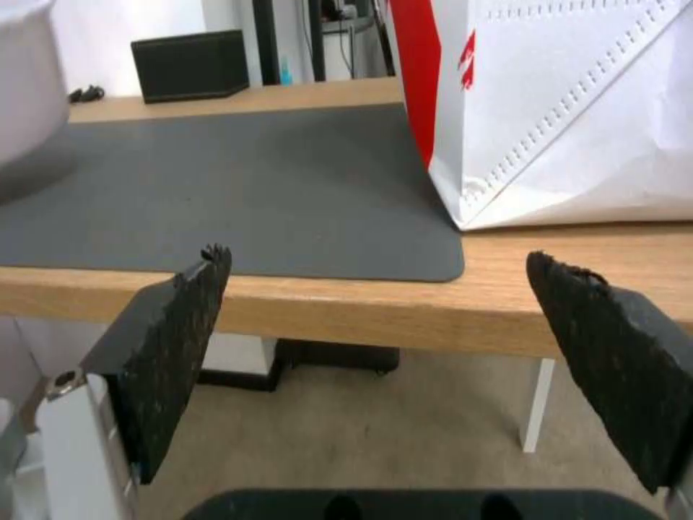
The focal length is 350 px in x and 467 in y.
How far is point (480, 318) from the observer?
7.34 inches

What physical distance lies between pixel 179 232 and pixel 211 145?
0.669ft

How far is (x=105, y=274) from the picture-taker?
244 mm

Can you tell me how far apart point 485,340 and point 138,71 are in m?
0.845

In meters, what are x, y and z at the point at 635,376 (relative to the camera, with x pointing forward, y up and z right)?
(0.081, -0.020, 0.067)

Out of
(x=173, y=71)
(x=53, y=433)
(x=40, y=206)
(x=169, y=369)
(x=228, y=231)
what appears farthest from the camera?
(x=173, y=71)

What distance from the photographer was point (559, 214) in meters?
0.219

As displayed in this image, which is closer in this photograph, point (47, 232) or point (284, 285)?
point (284, 285)

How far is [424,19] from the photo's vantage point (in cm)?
22.5

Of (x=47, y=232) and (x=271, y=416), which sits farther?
(x=271, y=416)

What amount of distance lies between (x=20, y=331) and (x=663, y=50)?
1826mm

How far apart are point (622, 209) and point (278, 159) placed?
30.4cm

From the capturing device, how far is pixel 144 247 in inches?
10.40

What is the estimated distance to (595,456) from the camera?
96.6 centimetres

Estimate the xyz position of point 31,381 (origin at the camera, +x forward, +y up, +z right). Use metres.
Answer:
(1.358, -0.350, -1.225)

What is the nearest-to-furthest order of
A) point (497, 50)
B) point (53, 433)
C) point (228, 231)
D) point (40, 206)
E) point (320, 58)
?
point (53, 433)
point (497, 50)
point (228, 231)
point (40, 206)
point (320, 58)

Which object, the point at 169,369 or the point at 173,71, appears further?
the point at 173,71

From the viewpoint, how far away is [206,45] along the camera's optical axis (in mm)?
712

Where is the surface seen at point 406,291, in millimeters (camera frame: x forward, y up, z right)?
(198, -13, 33)

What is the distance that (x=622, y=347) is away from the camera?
3.33 inches

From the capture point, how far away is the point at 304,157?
0.381m

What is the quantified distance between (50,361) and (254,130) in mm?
1413
